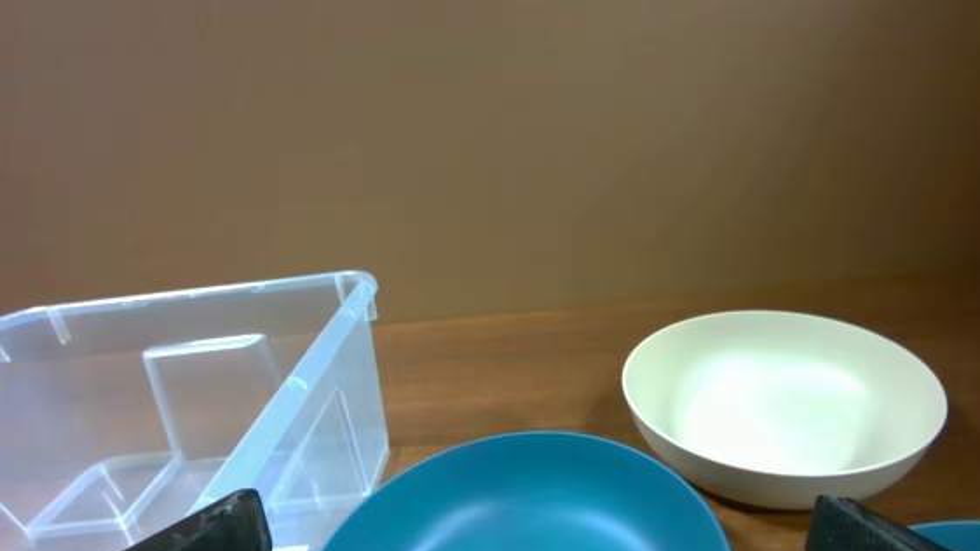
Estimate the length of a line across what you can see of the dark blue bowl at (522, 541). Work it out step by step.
Actual span ≈ 19.3 cm
Edges: (339, 529), (721, 529)
Span in the image = 721 - 339 = 382 px
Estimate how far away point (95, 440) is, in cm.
44.8
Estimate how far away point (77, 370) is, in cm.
43.6
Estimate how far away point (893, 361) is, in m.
0.391
